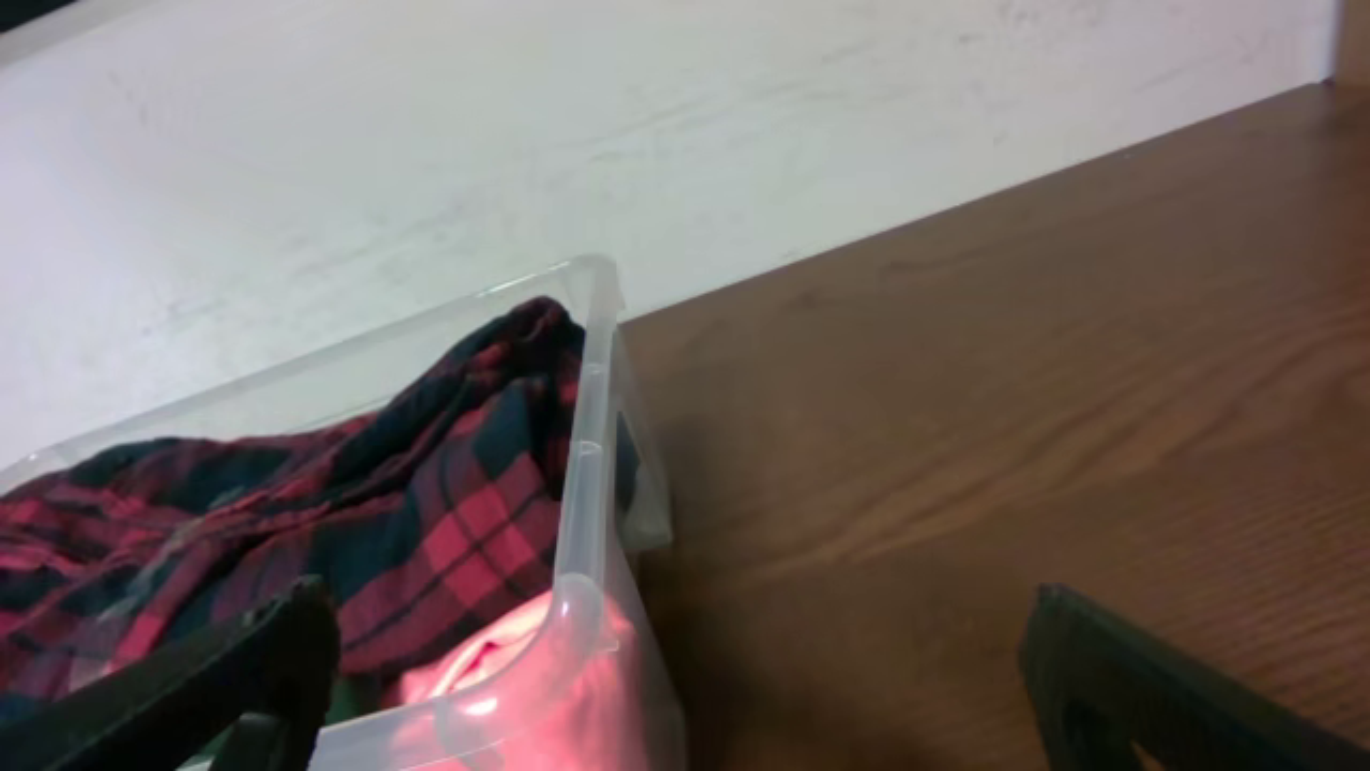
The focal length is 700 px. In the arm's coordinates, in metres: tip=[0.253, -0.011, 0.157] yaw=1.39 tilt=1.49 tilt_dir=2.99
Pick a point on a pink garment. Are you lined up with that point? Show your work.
Pink garment: pixel (583, 737)
Where the gripper would land if it went straight down: below the image
Gap right in the image ≈ -0.055 m
Gap up in the image ≈ 0.043 m
Image right, in the arm's axes = (cos(yaw), sin(yaw)) = (cos(1.39), sin(1.39)) = (0.180, 0.984)
Image up, in the arm's axes = (-sin(yaw), cos(yaw)) = (-0.984, 0.180)
Move = gap right · image right + gap up · image up = -0.055 · (0.180, 0.984) + 0.043 · (-0.984, 0.180) = (-0.052, -0.046) m
Target = tip + move = (0.253, -0.011) + (-0.052, -0.046) = (0.201, -0.057) m
Distance to move = √((-0.052)² + (-0.046)²) = 0.069 m
Lined up (within 0.02 m)? 0.069 ≥ 0.02, so no
